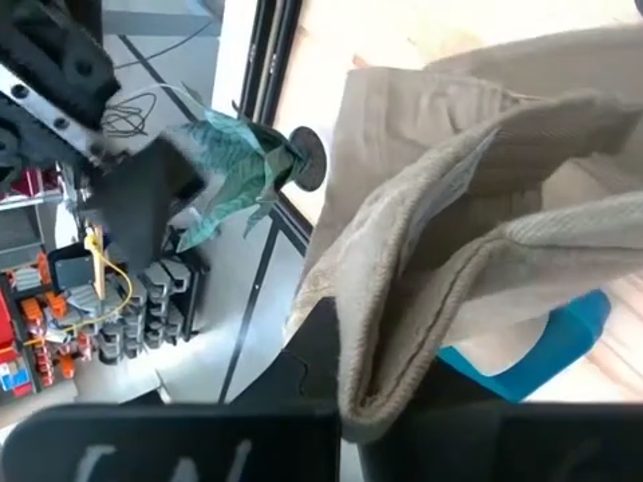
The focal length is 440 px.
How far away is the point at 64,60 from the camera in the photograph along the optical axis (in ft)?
0.606

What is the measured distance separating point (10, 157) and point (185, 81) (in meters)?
2.799

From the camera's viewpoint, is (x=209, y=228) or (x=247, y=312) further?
(x=247, y=312)

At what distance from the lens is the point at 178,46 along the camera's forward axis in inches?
105.30

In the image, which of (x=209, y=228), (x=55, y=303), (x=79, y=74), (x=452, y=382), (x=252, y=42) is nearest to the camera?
(x=452, y=382)

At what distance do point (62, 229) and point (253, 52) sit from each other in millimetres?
2437

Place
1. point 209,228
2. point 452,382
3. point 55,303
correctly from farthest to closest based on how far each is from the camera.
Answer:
point 55,303, point 209,228, point 452,382

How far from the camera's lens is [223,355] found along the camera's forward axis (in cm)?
338.6

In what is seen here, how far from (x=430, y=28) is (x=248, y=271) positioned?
2.403 metres

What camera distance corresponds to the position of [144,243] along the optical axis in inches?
6.75

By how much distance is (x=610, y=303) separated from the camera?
0.383 m

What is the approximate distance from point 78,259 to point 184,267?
0.825 meters

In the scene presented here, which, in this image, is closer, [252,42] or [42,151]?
[42,151]

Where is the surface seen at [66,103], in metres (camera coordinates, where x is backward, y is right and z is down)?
(-0.190, -0.115, -0.062)

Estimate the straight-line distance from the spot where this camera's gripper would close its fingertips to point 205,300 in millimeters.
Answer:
3427

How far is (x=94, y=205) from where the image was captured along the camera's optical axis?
0.200 metres

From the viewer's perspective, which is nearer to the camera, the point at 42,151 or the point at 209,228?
the point at 42,151

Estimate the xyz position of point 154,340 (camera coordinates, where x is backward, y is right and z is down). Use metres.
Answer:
(-3.357, -1.320, 0.789)

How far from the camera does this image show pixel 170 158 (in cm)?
19.8

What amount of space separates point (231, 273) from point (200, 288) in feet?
1.666

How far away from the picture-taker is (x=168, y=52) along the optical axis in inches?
110.18

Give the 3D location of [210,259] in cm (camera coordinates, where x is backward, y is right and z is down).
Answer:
(-313.0, -80.8, 13.3)

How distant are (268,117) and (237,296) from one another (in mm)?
2382

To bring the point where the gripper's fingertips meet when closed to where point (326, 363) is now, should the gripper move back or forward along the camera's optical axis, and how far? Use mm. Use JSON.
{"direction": "back", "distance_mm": 39}

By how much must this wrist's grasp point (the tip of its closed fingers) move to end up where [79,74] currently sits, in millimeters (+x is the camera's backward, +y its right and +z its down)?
(-81, -114, -95)

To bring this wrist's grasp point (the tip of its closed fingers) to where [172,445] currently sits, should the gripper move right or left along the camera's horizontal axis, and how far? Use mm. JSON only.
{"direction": "left", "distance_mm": 17}

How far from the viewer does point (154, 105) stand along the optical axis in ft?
10.226
